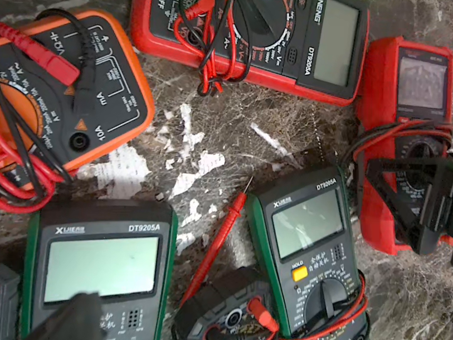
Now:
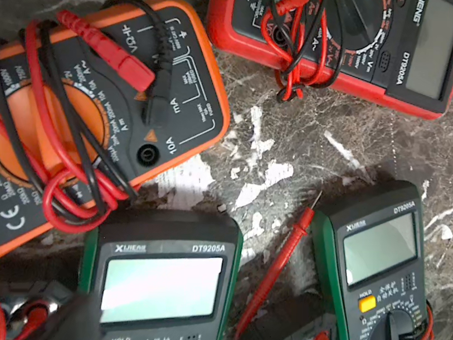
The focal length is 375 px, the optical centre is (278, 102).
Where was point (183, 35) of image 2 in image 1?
[105, 39]
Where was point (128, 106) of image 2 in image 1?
[59, 100]
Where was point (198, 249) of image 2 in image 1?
[134, 228]
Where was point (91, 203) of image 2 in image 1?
[28, 185]
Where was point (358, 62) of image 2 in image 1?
[268, 57]
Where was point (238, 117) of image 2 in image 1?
[168, 114]
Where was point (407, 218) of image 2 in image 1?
[330, 194]
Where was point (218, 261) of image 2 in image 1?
[154, 240]
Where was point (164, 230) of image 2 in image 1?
[102, 213]
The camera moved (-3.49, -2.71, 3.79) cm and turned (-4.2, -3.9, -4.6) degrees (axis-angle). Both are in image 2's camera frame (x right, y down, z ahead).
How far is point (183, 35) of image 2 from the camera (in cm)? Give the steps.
In image 1: (105, 39)
Lens distortion: small
Without the rotation = (105, 39) rotated by (4.2, 3.9, 4.6) degrees = (139, 0)
Disparity in x = 139 - 183 = -44 px
Pixels from centre = 139 - 278 = -139 px
Depth = (focal length × move right - pixels from centre × move ahead) / disparity = (375 × (-3.49) - (-139) × 3.79) / (-44) = (-1308.75 - (-526.81)) / (-44) = -781.94 / (-44) = 17.8 cm
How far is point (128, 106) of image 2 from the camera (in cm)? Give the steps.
In image 1: (59, 100)
Lens distortion: small
Without the rotation = (59, 100) rotated by (4.2, 3.9, 4.6) degrees = (93, 57)
Disparity in y = 57 - 106 = -49 px
Pixels from centre = 57 - 102 = -45 px
Depth = (focal length × move down - pixels from centre × move ahead) / disparity = (375 × (-2.71) - (-45) × 3.79) / (-49) = (-1016.25 - (-170.55)) / (-49) = -845.7 / (-49) = 17.3 cm
